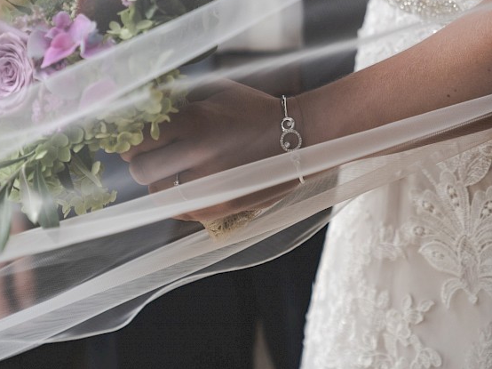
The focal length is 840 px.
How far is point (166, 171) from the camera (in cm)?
59.5
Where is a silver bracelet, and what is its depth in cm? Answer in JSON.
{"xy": [289, 136], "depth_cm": 61.4}
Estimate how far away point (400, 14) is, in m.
0.718
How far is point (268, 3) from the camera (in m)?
0.584
